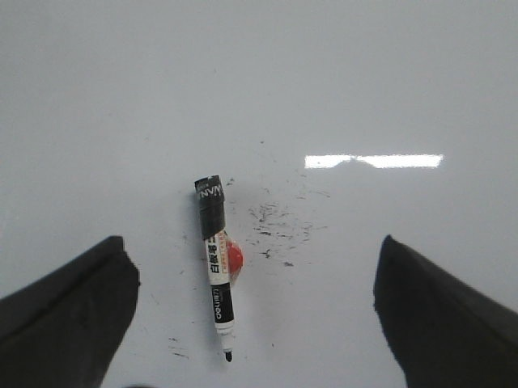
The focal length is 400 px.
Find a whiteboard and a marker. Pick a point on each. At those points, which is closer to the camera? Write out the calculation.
Whiteboard: at (132, 100), depth ≈ 32.9 cm
Marker: at (209, 189), depth ≈ 29.6 cm
Depths: 29.6 < 32.9
Closer: marker
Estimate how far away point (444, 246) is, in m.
0.321
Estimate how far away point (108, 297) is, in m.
0.091
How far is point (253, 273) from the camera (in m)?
0.324
